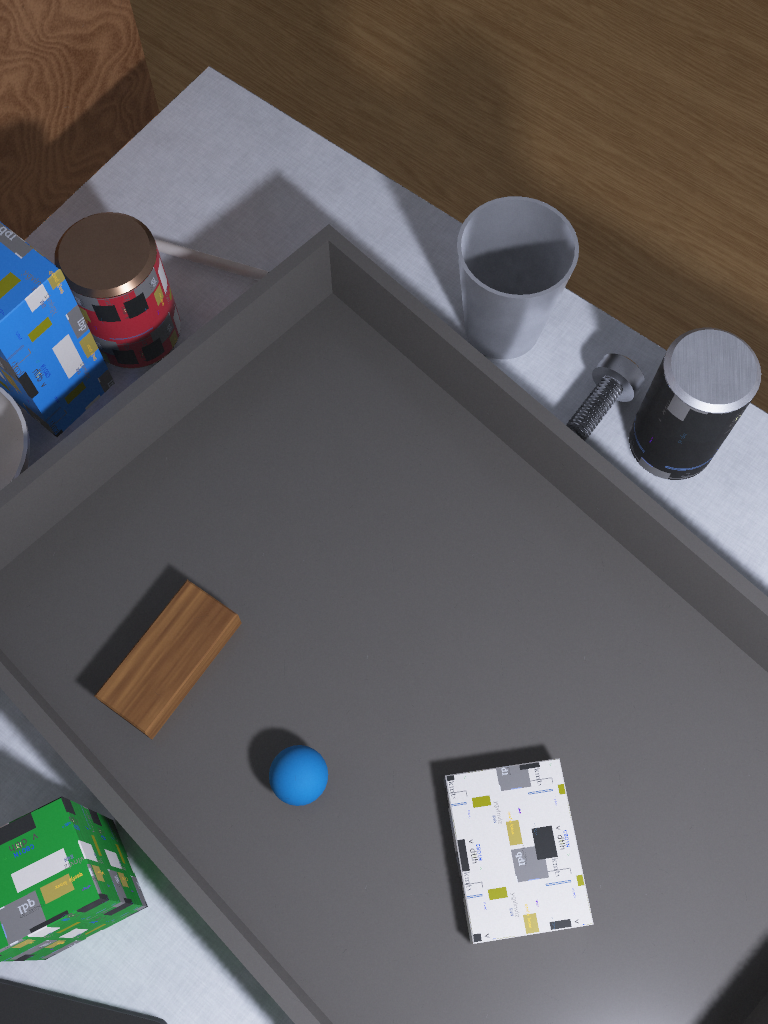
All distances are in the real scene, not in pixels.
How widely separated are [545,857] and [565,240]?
0.437 m

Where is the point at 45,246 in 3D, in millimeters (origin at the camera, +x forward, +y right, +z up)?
(917, -286, 224)

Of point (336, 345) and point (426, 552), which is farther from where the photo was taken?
point (336, 345)

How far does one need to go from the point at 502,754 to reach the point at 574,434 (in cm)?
23.0

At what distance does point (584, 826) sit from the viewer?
2.427ft

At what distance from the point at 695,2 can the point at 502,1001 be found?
1.708m

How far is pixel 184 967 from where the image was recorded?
0.709 m

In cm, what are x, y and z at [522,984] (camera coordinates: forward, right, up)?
(70.3, 9.0, -30.6)

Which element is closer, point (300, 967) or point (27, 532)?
point (300, 967)

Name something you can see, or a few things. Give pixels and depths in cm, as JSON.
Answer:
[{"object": "ball", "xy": [298, 775], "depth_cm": 71.4}, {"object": "block", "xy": [169, 659], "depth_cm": 75.7}]

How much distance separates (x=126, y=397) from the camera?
0.780 metres

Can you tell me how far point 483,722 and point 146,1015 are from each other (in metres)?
0.290

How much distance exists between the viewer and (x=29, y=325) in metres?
0.733

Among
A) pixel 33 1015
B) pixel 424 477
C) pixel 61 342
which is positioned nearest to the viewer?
pixel 33 1015

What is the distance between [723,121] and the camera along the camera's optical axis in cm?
175.3

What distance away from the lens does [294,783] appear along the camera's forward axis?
28.07 inches

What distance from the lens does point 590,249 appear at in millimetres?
1662

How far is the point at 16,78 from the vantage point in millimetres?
953
